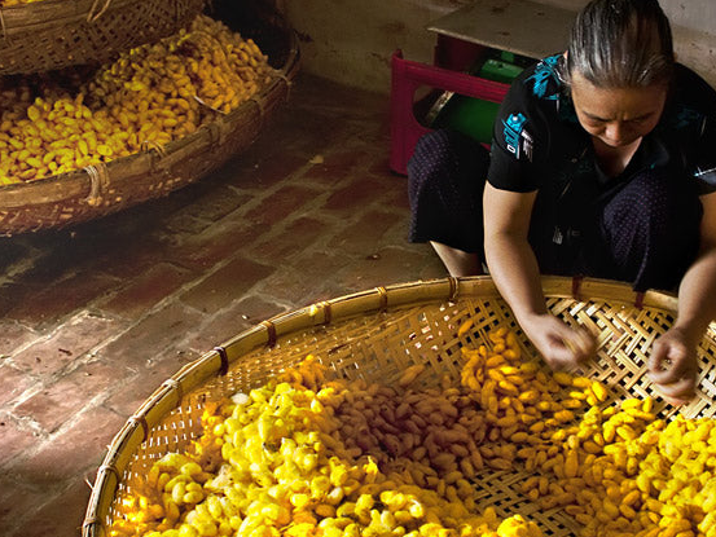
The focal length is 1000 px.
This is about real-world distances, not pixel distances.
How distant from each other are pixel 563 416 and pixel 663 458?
23cm

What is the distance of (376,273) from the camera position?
314 cm

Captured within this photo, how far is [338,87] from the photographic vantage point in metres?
4.39

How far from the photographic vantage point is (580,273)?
2.48m

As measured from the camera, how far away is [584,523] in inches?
73.6

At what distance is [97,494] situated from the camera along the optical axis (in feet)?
5.41

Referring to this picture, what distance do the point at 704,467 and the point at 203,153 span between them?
1.99 meters

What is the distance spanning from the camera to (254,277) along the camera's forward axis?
10.3 ft

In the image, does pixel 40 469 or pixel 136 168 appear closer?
pixel 40 469

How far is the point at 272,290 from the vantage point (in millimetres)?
3078

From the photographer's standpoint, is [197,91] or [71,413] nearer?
[71,413]

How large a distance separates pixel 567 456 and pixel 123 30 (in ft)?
6.26

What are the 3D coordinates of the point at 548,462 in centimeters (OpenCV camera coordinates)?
(37, 38, 197)

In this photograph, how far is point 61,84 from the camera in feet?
11.2

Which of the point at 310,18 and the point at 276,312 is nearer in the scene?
the point at 276,312

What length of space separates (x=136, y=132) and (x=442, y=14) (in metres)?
1.41

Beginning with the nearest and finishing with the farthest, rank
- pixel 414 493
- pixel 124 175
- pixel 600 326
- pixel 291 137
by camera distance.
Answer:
1. pixel 414 493
2. pixel 600 326
3. pixel 124 175
4. pixel 291 137

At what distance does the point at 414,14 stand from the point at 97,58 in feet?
4.90

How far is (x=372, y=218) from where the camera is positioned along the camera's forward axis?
3.44 m

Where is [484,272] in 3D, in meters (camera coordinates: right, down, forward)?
(0.34, 0.01, 2.71)

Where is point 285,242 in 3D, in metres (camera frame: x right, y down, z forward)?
(-0.24, -0.09, 3.32)

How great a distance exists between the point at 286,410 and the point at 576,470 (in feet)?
1.89

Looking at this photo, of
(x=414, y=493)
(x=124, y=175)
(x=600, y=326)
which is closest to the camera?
(x=414, y=493)
